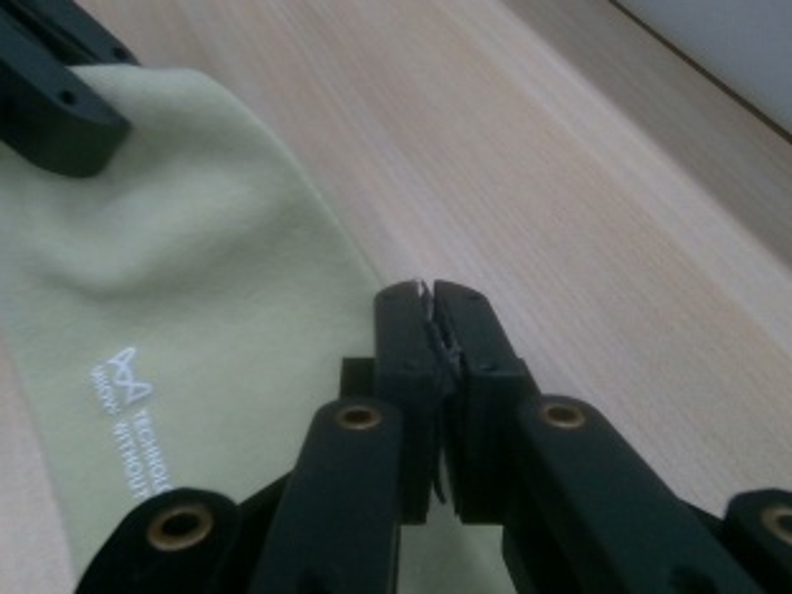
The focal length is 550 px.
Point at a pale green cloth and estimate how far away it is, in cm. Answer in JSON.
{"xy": [184, 283], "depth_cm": 11.4}
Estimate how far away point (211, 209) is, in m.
0.113
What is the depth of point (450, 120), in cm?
16.6
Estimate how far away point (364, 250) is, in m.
0.143
